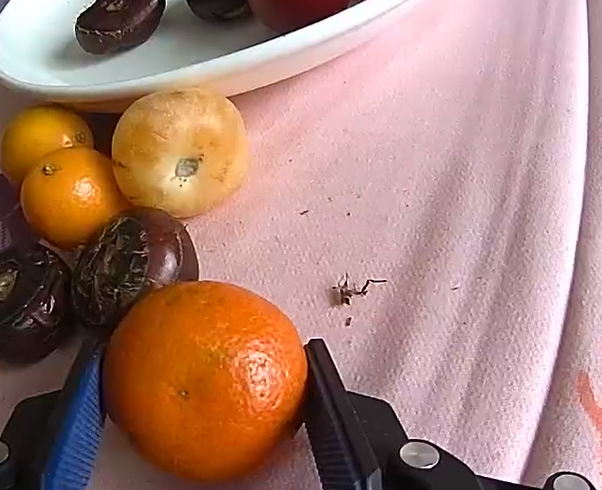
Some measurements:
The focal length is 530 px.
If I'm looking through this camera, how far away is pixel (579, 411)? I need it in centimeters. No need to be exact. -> 11 centimeters
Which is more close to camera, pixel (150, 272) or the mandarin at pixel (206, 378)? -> the mandarin at pixel (206, 378)
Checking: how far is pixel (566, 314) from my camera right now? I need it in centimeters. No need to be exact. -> 12 centimeters
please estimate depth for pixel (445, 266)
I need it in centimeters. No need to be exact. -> 14 centimeters
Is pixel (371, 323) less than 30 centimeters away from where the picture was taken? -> yes
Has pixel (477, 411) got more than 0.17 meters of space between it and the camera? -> no
